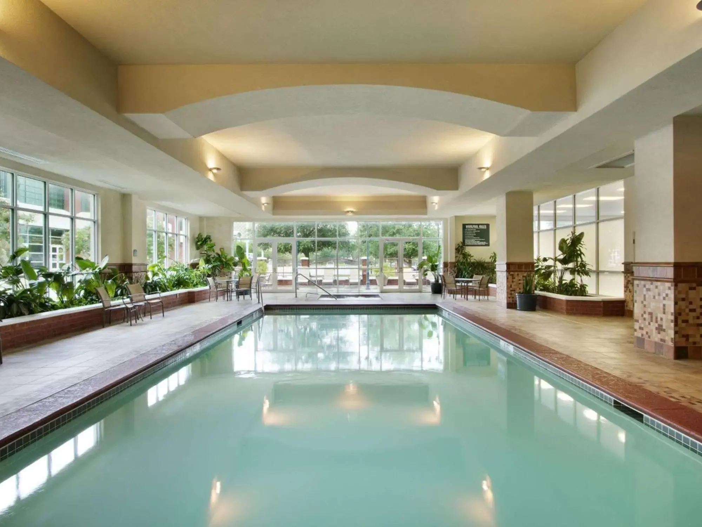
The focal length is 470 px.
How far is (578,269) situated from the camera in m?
10.3

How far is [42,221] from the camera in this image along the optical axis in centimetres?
906

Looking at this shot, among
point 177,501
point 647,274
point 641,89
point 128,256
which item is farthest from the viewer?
point 128,256

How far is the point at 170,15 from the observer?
3854 mm

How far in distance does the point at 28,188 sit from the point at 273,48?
680 cm

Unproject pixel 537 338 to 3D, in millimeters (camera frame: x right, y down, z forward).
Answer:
(2644, 1062, 6619)

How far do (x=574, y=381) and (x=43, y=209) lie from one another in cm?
956

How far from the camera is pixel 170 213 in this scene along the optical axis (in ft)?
47.8

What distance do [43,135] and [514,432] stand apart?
6828 mm

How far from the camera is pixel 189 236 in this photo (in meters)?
16.1

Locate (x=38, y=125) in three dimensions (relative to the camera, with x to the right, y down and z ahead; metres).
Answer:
(-3.30, -1.45, 4.91)

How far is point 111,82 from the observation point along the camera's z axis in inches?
185

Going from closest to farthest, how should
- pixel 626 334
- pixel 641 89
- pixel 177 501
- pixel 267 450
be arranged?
pixel 177 501 → pixel 267 450 → pixel 641 89 → pixel 626 334

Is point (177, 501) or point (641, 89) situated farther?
point (641, 89)

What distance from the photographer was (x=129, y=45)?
4413 millimetres

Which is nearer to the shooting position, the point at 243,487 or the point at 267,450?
the point at 243,487

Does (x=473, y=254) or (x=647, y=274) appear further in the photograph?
(x=473, y=254)

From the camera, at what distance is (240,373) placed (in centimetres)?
540

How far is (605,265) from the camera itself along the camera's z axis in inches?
429

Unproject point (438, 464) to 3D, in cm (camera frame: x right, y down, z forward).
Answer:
(57, 130, 303)

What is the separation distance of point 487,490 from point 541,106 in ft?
12.7

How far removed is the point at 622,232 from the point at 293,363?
8174mm

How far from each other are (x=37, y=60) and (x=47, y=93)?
395 mm
